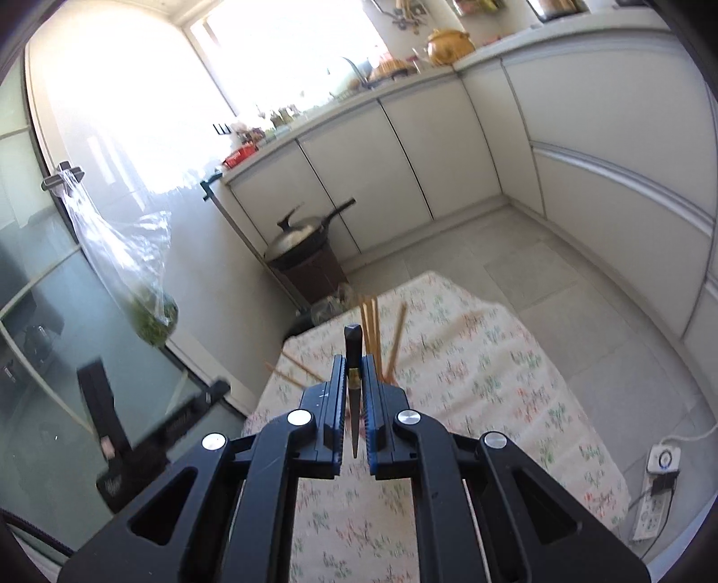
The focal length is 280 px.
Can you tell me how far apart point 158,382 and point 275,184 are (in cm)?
100.7

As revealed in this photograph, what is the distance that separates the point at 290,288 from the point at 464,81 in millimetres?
1214

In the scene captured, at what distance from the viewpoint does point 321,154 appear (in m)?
1.100

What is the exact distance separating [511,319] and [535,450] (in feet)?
0.836

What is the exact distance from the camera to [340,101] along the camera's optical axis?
1289 millimetres

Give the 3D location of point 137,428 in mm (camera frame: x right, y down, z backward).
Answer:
(-390, 238, -340)

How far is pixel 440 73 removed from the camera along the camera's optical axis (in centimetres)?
86.1

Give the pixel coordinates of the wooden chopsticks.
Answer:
(370, 330)

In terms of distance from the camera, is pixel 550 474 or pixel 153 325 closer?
pixel 550 474

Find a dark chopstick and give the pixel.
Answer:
(352,359)

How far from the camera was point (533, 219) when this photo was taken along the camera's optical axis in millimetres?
1053

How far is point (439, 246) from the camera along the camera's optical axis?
49.93 inches

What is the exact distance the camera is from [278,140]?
104.3cm

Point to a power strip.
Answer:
[658, 498]

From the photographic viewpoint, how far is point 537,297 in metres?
0.757

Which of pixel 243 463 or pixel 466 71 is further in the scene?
pixel 466 71

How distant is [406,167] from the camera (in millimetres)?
1142

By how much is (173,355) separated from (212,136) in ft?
4.068

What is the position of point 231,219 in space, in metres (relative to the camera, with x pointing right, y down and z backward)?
(-0.440, -0.274, -0.897)
